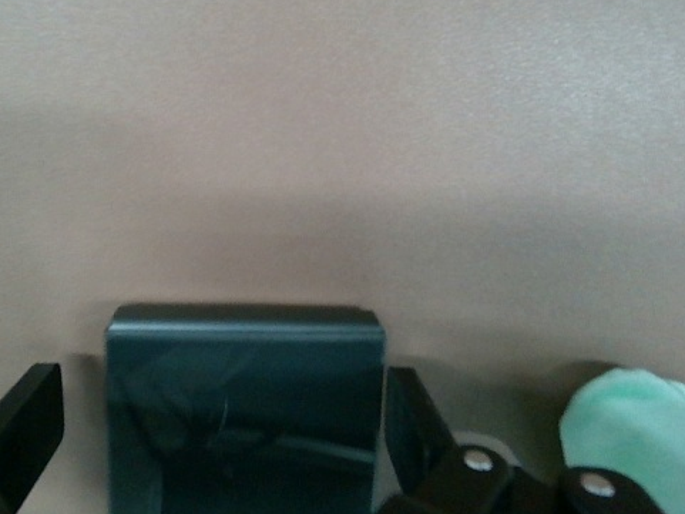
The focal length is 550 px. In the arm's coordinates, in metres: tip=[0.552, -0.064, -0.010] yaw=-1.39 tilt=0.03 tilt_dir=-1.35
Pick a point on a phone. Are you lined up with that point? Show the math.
Phone: pixel (244, 406)
Going straight down, the gripper lands at: (229, 380)
Offset right in the picture ≈ 0.004 m
Offset up in the picture ≈ 0.001 m
Picture right, in the arm's axes = (cos(yaw), sin(yaw)) = (cos(-1.39), sin(-1.39)) = (0.180, -0.984)
Picture up, in the arm's axes = (-sin(yaw), cos(yaw)) = (0.984, 0.180)
Move = offset right · picture right + offset up · picture up = 0.004 · (0.180, -0.984) + 0.001 · (0.984, 0.180) = (0.002, -0.004) m
Target = tip + move = (0.552, -0.064) + (0.002, -0.004) = (0.554, -0.068) m
Distance to move = √(0.002² + (-0.004)²) = 0.004 m
Lined up (within 0.02 m)? 0.004 < 0.02, so yes
